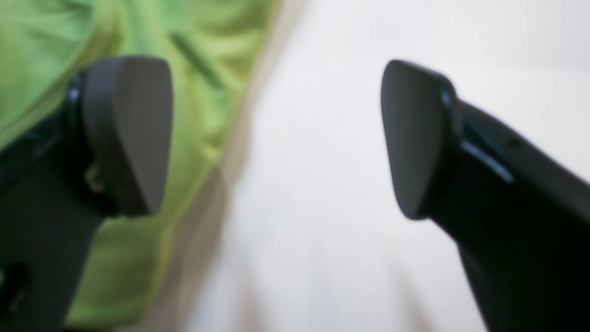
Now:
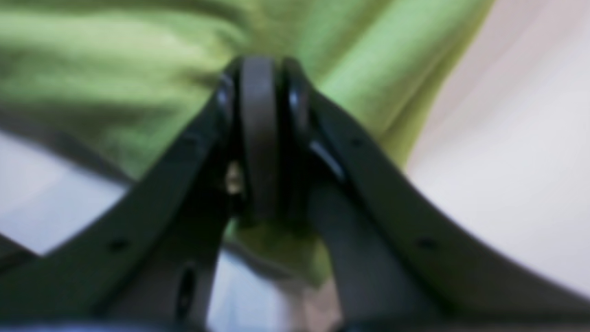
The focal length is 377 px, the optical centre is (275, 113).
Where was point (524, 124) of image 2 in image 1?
[347, 205]
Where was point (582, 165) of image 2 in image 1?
[372, 233]
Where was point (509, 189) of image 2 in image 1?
[333, 242]
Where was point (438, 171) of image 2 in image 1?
[296, 227]
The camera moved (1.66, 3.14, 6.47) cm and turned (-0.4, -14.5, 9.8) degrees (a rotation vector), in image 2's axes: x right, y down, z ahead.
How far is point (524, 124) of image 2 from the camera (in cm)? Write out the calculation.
In image 1: (347, 205)
Lens distortion: small
Without the rotation = (347, 205) rotated by (0.4, 14.5, -9.8) degrees = (469, 187)
Disparity in y = 187 - 124 = 63 px
Pixels from centre = 187 - 113 = 74 px
Depth = (focal length * move down - pixels from centre * move ahead) / disparity = (377 * 3.14 - 74 * 6.47) / 63 = (1183.78 - 478.78) / 63 = 705 / 63 = 11.2 cm
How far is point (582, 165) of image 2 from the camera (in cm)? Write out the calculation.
In image 1: (372, 233)
Lens distortion: small
Without the rotation = (372, 233) rotated by (0.4, 14.5, -9.8) degrees = (505, 215)
Disparity in x = 505 - 582 = -77 px
Pixels from centre = 505 - 275 = 230 px
Depth = (focal length * move right - pixels from centre * move ahead) / disparity = (377 * 1.66 - 230 * 6.47) / (-77) = (625.82 - 1488.1) / (-77) = -862.28 / (-77) = 11.2 cm
